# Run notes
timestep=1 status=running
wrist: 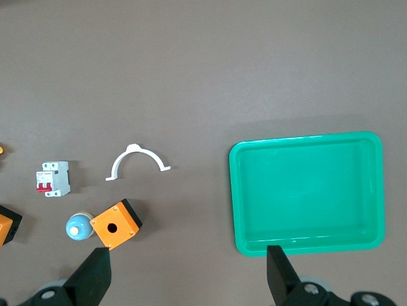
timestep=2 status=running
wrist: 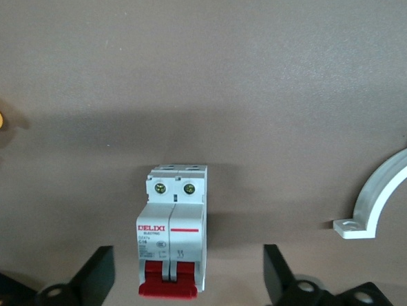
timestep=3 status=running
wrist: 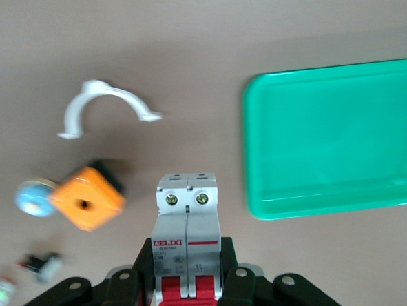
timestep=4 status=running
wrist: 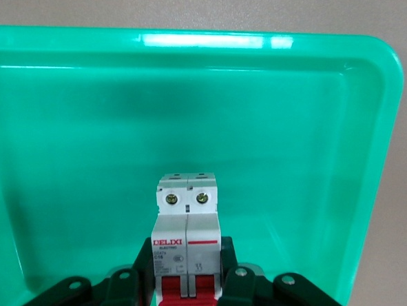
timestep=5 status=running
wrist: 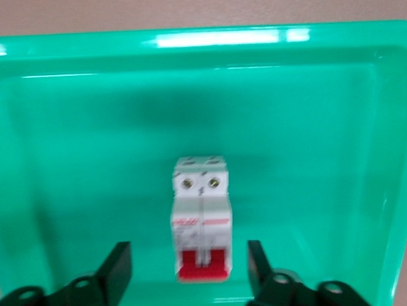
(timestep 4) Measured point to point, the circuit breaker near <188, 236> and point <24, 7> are 18.5cm apart.
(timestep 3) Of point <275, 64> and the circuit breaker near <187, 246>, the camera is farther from point <275, 64>.
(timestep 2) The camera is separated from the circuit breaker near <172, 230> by 13.9cm.
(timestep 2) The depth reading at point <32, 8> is 18.3cm.
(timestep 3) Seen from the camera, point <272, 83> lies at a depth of 40.3cm.
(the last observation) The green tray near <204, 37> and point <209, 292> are 22.7cm apart.
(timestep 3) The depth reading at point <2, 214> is 48.5cm.
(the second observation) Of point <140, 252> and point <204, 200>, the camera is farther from point <204, 200>.
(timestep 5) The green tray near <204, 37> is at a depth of 16.1cm.
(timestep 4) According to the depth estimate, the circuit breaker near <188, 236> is 13.8cm from the camera.
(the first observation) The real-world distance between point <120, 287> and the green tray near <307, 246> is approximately 45.8cm.
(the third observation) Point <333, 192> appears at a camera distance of 49.7cm.
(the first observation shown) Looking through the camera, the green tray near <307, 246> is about 59.8cm away.
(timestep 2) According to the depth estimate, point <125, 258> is 21.7cm from the camera.
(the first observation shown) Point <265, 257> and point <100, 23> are 65.8cm apart.
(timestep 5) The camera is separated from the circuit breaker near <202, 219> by 15.9cm.
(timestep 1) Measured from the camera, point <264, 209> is 61.6cm away.
